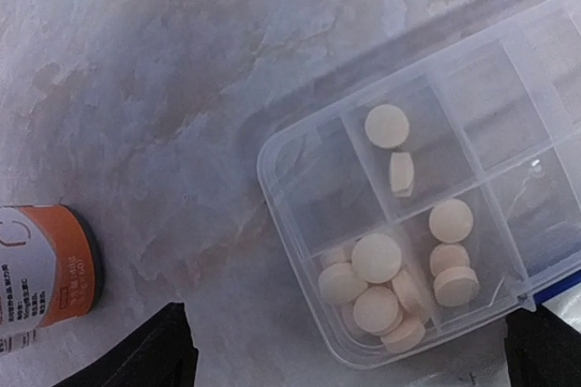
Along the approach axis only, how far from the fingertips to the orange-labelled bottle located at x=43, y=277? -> Roughly 0.7 centimetres
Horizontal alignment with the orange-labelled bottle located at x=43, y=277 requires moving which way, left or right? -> Left
